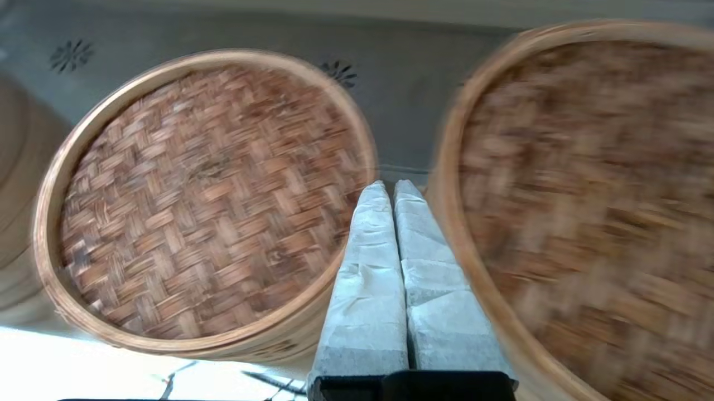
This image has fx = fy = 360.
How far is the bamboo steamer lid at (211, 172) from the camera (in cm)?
31.6
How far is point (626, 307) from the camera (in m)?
0.17
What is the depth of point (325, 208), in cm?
27.5
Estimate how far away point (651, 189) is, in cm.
18.6
